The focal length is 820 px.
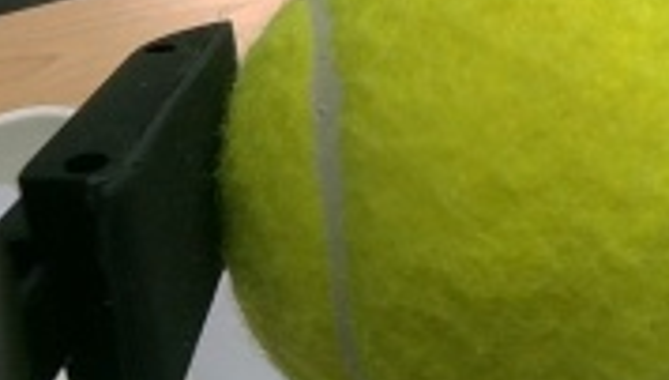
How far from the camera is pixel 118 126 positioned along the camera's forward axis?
3.43 inches

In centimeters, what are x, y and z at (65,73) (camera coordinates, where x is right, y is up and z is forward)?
(-12.3, 5.5, 40.3)

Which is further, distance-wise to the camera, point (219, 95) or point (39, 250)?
point (219, 95)

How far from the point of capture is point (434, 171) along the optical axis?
77mm

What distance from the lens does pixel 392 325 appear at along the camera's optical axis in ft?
0.270

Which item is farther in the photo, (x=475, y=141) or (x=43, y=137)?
(x=43, y=137)

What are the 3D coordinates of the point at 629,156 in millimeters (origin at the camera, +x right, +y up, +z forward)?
(28, 3, 73)

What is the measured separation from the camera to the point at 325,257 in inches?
3.36

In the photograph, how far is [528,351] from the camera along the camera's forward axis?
7.8 cm

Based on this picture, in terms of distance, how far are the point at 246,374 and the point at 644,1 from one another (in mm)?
228

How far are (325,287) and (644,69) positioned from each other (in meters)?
0.039

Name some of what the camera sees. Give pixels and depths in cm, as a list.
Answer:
- tennis ball (520, 178): 7.5 cm

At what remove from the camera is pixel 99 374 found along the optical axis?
8.6 centimetres

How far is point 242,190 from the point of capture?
0.310ft

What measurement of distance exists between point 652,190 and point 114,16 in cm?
38.8

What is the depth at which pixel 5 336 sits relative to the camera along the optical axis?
69mm

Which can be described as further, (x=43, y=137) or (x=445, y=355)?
(x=43, y=137)
